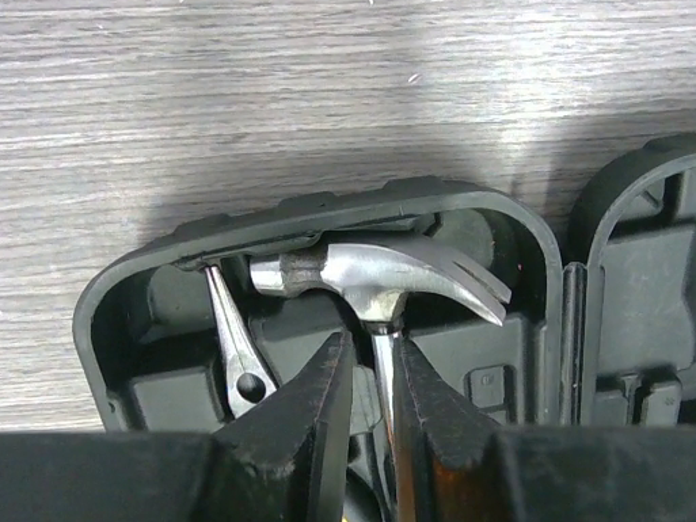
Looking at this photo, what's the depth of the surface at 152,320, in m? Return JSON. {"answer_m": 0.180}
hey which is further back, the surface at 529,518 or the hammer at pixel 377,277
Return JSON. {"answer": "hammer at pixel 377,277"}
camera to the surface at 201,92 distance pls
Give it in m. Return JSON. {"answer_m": 0.159}
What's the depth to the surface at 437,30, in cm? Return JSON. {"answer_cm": 15.5}
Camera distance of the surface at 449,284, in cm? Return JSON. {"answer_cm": 13.9}
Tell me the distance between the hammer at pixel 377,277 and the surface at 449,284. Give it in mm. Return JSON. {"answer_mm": 20}
